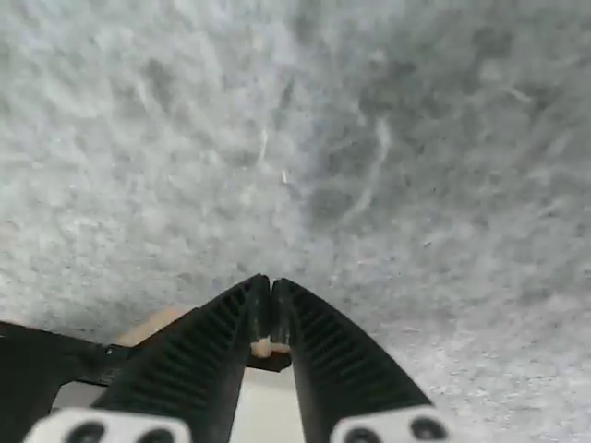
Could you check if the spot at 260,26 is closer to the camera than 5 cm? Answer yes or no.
No.
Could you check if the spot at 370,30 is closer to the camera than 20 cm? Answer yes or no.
Yes.
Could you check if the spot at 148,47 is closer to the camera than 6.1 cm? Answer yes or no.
No.
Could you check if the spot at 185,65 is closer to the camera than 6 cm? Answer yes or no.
No.
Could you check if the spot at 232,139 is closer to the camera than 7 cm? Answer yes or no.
No.
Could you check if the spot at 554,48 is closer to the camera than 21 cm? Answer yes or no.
Yes.
